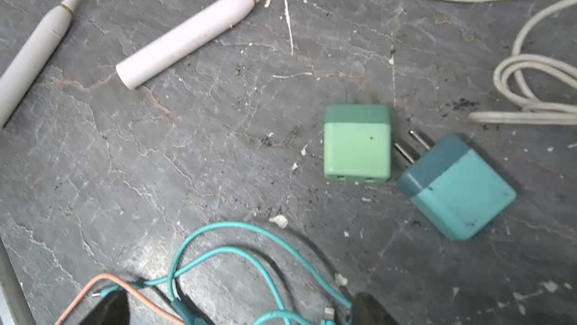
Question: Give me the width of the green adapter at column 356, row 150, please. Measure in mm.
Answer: 42 millimetres.

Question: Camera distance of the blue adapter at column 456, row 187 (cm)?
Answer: 17.6 centimetres.

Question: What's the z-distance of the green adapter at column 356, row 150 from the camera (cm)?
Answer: 19.6 centimetres.

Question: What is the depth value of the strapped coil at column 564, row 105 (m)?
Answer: 0.185 metres.

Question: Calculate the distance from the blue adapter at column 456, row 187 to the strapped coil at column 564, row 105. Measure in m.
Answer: 0.084 metres.

